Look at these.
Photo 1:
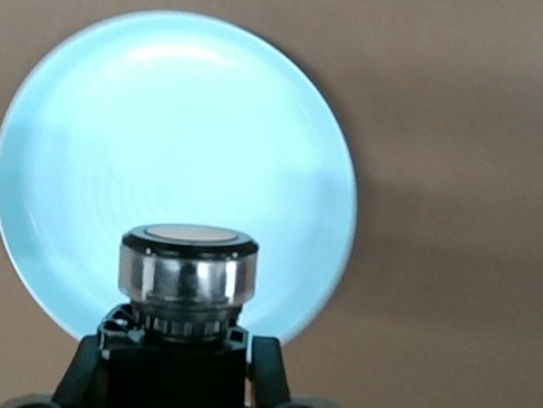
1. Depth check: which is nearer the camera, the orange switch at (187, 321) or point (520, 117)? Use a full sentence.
Comparing the orange switch at (187, 321) with point (520, 117), the nearer to the camera is the orange switch at (187, 321).
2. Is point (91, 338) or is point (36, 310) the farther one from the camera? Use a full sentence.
In terms of distance to the camera, between point (91, 338) and point (36, 310) the larger belongs to point (36, 310).
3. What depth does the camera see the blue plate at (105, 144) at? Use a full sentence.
The z-distance from the camera to the blue plate at (105, 144) is 0.30 m.
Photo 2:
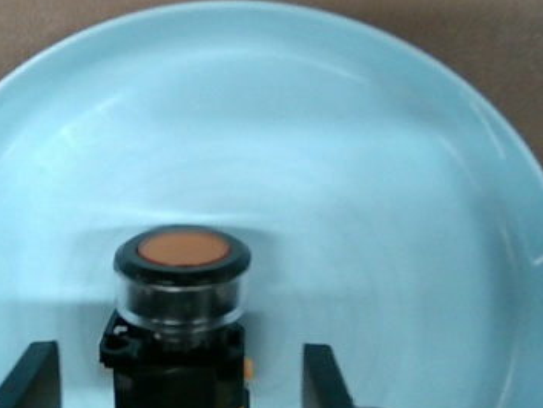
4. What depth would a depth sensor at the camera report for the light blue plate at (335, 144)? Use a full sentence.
Relative to the camera, the light blue plate at (335, 144) sits at a depth of 0.16 m.
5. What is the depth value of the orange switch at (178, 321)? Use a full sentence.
The camera sees the orange switch at (178, 321) at a depth of 0.14 m.
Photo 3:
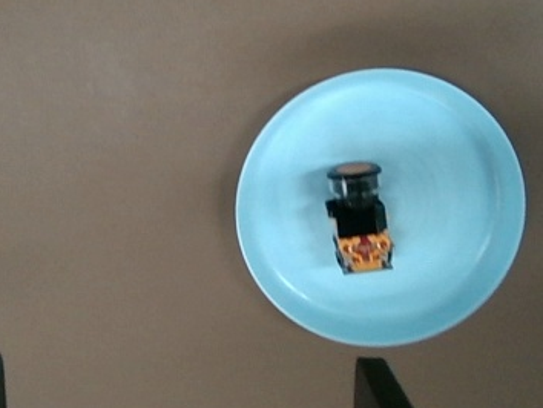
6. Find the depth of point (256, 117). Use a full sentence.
Point (256, 117) lies at roughly 0.40 m from the camera.
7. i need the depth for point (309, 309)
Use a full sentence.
The distance between the camera and point (309, 309) comes out to 0.42 m.
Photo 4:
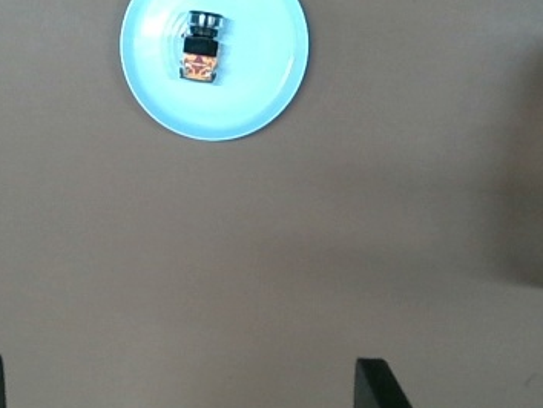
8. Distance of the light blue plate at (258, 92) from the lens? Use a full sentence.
The depth of the light blue plate at (258, 92) is 0.60 m.
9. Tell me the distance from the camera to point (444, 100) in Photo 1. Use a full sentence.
Along the camera's viewing axis, point (444, 100) in Photo 1 is 0.29 m out.
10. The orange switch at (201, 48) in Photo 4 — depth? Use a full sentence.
As far as I can tell, the orange switch at (201, 48) in Photo 4 is 0.56 m from the camera.
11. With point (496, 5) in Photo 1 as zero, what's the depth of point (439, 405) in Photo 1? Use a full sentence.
Depth-wise, point (439, 405) in Photo 1 exceeds point (496, 5) in Photo 1 by 0.05 m.
